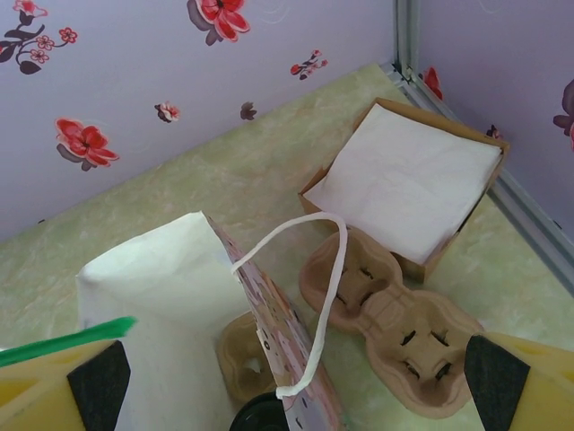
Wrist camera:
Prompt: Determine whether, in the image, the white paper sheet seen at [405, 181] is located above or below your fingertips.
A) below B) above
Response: B

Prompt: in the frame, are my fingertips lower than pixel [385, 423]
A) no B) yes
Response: A

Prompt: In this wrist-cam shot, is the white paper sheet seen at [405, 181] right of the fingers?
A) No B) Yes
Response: B

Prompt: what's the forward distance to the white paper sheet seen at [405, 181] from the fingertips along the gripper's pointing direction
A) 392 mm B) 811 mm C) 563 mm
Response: A

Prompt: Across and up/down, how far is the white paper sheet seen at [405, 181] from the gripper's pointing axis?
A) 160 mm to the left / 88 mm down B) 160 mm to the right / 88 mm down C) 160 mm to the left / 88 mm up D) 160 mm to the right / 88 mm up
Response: B

